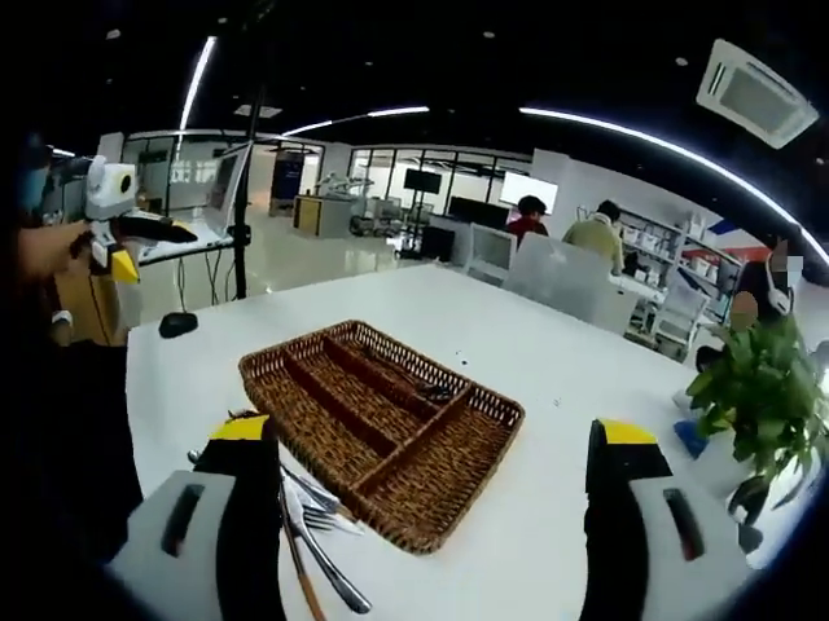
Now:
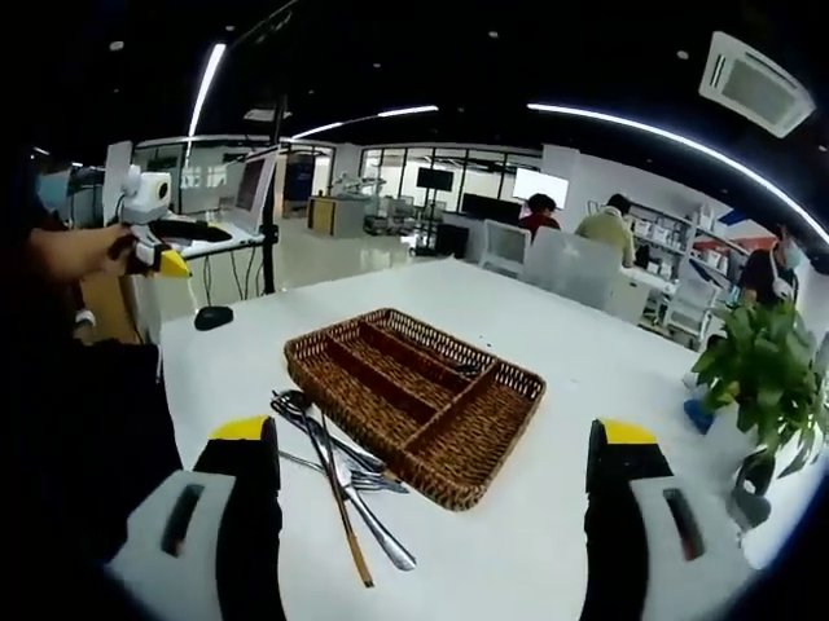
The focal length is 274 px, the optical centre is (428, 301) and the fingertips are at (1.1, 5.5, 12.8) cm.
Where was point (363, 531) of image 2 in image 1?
[316, 571]
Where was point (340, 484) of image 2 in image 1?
[290, 519]
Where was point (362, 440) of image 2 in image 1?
[315, 472]
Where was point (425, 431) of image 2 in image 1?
[383, 467]
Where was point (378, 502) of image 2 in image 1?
[331, 542]
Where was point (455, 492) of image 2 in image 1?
[412, 540]
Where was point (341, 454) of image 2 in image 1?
[293, 487]
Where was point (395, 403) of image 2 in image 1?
[355, 430]
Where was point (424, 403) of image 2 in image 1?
[384, 434]
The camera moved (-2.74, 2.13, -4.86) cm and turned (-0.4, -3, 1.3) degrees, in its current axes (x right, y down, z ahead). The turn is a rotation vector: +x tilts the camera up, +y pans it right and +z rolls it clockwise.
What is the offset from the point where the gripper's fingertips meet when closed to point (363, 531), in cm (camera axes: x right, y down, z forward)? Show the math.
Same point in image 1: (316, 571)
Lens distortion: too large to triangulate
Depth ≈ 19.0 cm
Right of the camera ≈ -6.4 cm
Down from the camera ≈ 22.5 cm
From the fingertips = (right, down, depth) - fingertips = (-6.4, 22.5, 19.0) - (1.1, 5.5, 12.8) = (-7.5, 17.0, 6.2) cm
Is that point where the fingertips would close? no
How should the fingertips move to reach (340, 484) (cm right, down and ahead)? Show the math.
Same point in image 1: (290, 519)
Lens distortion: too large to triangulate
Depth ≈ 23.8 cm
Right of the camera ≈ -9.7 cm
Down from the camera ≈ 20.0 cm
From the fingertips = (right, down, depth) - fingertips = (-9.7, 20.0, 23.8) - (1.1, 5.5, 12.8) = (-10.8, 14.5, 11.0) cm
Is that point where the fingertips would close? no
